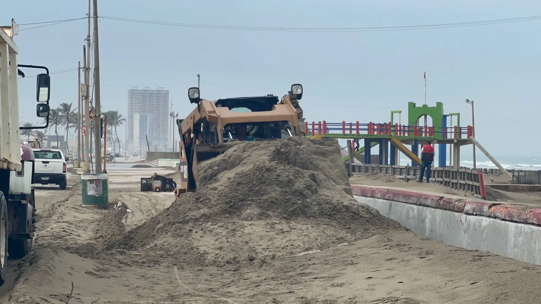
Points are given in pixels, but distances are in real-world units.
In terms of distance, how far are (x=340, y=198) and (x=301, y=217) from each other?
1077mm

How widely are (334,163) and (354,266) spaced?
15.0 feet

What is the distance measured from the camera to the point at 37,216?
48.1 feet

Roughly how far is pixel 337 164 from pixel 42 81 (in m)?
5.82

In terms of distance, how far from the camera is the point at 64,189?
25.1 meters

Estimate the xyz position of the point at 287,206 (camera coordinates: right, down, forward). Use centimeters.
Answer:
(29, 90, 966)

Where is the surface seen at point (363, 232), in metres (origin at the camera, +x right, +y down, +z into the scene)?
(1.48, 1.28, 9.26)

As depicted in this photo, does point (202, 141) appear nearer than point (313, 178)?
No

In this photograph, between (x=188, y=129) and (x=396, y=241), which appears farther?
(x=188, y=129)

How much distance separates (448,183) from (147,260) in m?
16.5

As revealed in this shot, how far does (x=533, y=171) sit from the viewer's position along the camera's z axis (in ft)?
101

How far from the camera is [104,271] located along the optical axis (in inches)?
298

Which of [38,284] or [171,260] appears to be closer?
[38,284]

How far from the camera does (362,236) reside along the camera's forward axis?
9047mm

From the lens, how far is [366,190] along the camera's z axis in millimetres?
12242

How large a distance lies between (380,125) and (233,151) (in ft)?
87.0

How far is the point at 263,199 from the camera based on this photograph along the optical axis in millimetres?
9766

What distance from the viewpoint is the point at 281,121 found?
41.7ft

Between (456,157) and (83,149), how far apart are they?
3113 centimetres

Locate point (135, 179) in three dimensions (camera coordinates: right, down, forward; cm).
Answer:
(-813, 164, 3519)

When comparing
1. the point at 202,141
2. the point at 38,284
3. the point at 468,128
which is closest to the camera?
the point at 38,284

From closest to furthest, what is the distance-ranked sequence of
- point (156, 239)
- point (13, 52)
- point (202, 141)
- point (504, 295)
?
point (504, 295), point (13, 52), point (156, 239), point (202, 141)

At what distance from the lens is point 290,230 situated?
355 inches
